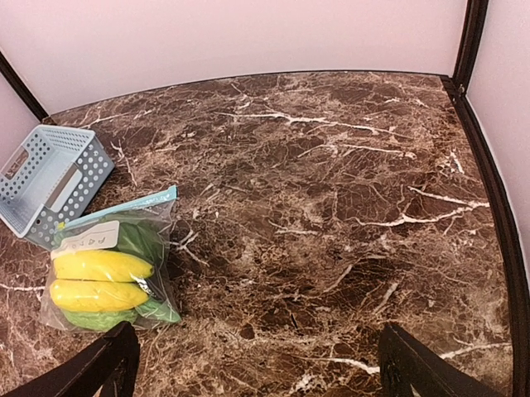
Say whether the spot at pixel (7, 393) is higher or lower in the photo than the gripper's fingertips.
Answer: In the photo, the spot at pixel (7, 393) appears lower than the gripper's fingertips.
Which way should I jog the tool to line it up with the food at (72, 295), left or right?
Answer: Left, as far as I can tell.
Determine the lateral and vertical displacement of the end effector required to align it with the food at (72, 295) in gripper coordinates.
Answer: Shift 20 centimetres left and 11 centimetres down.
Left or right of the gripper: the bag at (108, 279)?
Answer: Hmm, left.
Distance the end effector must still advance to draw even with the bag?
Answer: Around 13 centimetres to go.
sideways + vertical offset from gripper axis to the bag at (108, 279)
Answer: The gripper should go 15 centimetres left and 10 centimetres down.
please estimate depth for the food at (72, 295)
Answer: It's roughly 25 centimetres from the lens.
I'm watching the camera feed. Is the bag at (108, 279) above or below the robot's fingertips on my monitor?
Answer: The bag at (108, 279) appears above the robot's fingertips in the camera image.
